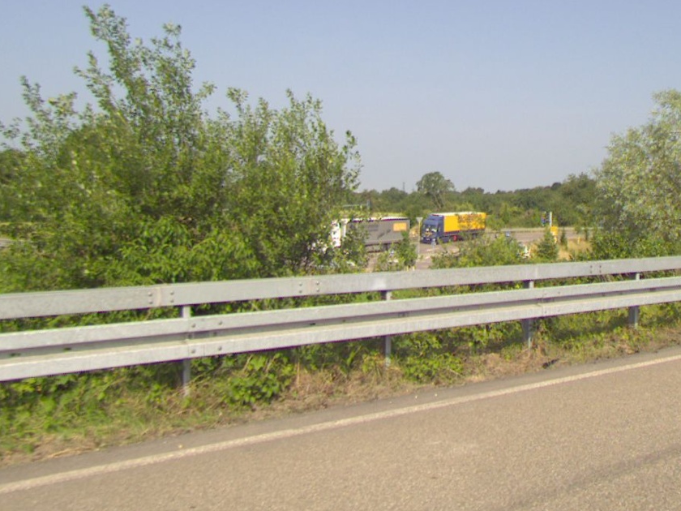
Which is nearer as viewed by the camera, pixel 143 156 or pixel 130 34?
pixel 130 34

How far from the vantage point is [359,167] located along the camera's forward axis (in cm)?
1123

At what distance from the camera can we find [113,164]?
10.1m

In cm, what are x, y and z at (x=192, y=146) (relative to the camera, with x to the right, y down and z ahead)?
(-215, -155, 1204)

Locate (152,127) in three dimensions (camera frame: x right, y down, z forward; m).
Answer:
(-2.52, -1.67, 11.14)

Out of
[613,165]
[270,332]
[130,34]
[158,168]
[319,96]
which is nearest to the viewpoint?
[270,332]

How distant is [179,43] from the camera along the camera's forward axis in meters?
11.1

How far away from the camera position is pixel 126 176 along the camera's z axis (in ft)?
34.3

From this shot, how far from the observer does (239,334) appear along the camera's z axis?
661cm

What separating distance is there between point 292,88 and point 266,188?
1437 mm

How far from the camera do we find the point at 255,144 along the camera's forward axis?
36.5 ft

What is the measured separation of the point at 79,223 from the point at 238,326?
13.8 ft

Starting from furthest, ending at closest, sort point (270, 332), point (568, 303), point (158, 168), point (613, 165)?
1. point (613, 165)
2. point (158, 168)
3. point (568, 303)
4. point (270, 332)

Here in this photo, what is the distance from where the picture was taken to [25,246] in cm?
1154

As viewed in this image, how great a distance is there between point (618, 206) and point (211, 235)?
16.2m

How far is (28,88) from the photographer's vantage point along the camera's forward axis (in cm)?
1185

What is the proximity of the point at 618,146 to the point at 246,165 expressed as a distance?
17.2 metres

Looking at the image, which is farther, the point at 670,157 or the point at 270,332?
the point at 670,157

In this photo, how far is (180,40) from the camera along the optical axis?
435 inches

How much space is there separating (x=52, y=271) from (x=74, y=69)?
237 cm

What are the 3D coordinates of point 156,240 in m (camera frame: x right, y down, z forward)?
(-2.12, -0.18, 9.67)

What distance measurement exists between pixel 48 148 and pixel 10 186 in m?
0.68
